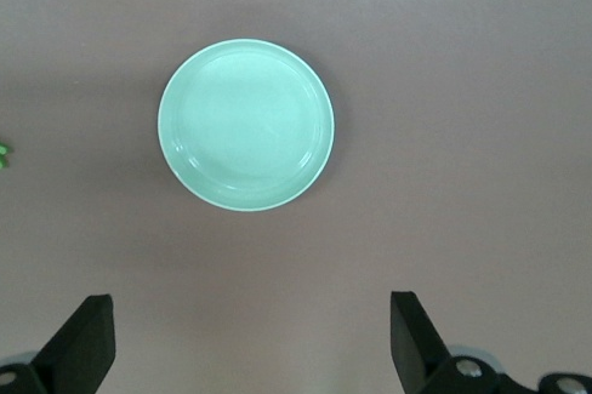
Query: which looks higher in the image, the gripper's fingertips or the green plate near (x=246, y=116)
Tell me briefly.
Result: In the image, the green plate near (x=246, y=116) appears higher than the gripper's fingertips.
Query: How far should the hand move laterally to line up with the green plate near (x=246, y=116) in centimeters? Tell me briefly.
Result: Should be 2.7 centimeters left.
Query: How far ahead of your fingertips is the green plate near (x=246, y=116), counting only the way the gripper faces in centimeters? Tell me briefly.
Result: 38.7 centimeters.
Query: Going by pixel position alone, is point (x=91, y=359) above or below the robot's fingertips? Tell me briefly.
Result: Point (x=91, y=359) appears below the robot's fingertips in the camera image.
